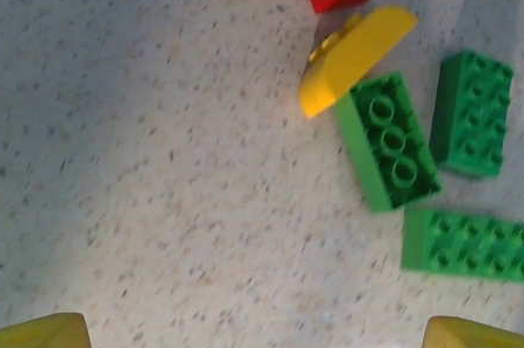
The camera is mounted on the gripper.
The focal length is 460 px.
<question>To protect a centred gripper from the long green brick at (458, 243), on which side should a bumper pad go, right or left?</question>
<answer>right</answer>
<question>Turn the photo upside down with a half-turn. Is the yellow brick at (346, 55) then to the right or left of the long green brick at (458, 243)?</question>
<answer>right</answer>
